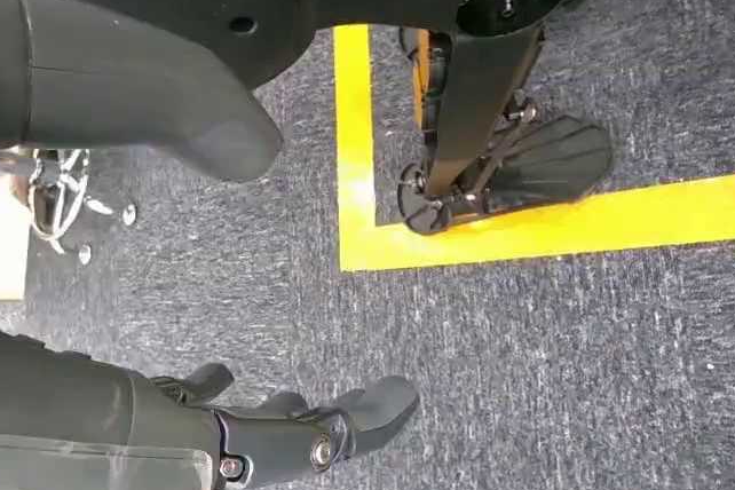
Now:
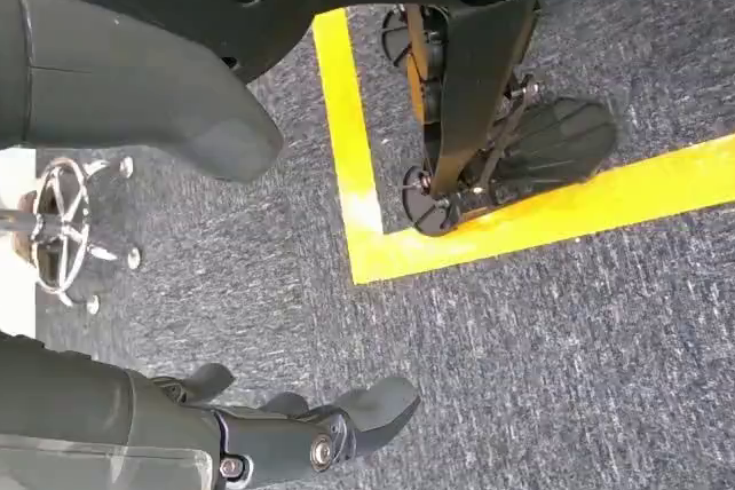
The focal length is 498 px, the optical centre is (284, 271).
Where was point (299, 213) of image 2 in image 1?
[296, 193]
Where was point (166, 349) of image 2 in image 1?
[152, 309]
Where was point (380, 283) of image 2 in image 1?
[366, 273]
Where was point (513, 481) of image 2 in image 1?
[464, 477]
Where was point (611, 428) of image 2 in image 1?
[562, 440]
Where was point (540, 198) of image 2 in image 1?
[530, 212]
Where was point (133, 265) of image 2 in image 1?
[128, 221]
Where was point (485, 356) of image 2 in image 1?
[456, 357]
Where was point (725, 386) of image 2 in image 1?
[672, 415]
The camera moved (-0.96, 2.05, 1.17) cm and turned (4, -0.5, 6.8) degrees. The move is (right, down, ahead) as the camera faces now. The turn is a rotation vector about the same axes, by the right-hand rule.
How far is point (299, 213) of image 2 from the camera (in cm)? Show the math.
Same point in image 1: (296, 193)
Lens distortion: small
Corrected for the turn = (296, 193) rotated by (-4, 0.5, -6.8) degrees = (293, 227)
Shift in y = 227 − 213 = 14 px
Pixels from centre = 227 − 271 = -44 px
Depth = (focal length × move down − pixels from centre × move ahead) ÷ shift = (498 × 2.05 − (-44) × 1.17) ÷ 14 = (1020.9 − (-51.48)) ÷ 14 = 1072.38 ÷ 14 = 76.6 cm
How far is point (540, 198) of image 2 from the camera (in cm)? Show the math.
Same point in image 1: (530, 212)
Lens distortion: small
Corrected for the turn = (530, 212) rotated by (-4, 0.5, -6.8) degrees = (527, 218)
Shift in y = 218 − 198 = 20 px
Pixels from centre = 218 − 271 = -53 px
Depth = (focal length × move down − pixels from centre × move ahead) ÷ shift = (498 × 2.05 − (-53) × 1.17) ÷ 20 = (1020.9 − (-62.01)) ÷ 20 = 1082.91 ÷ 20 = 54.1 cm
